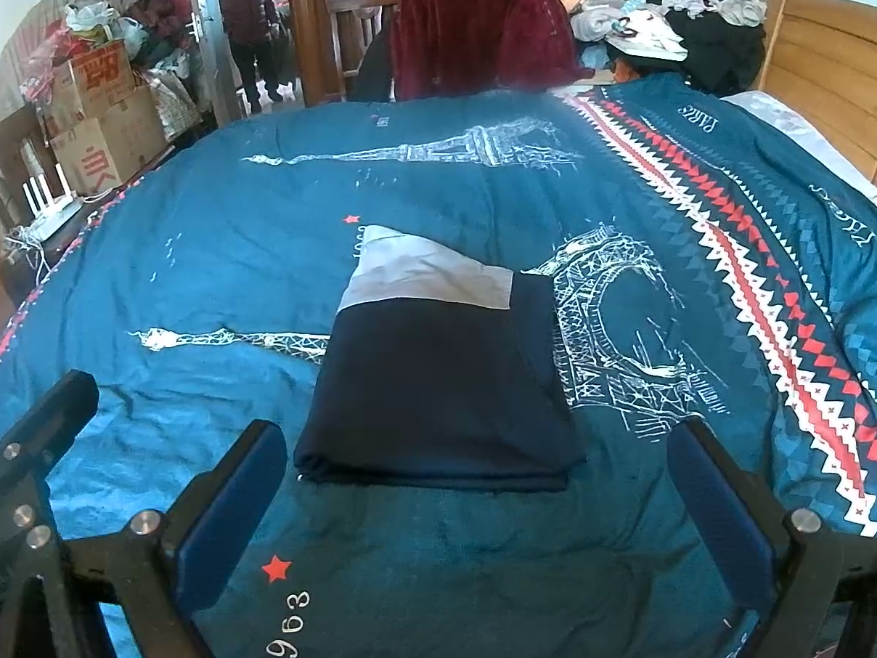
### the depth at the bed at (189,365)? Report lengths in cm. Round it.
About 44 cm.

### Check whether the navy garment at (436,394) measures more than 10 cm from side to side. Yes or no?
Yes

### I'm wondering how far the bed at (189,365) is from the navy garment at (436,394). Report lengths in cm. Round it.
It comes to 30 cm.

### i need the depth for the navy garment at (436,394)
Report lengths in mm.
About 403 mm from the camera.

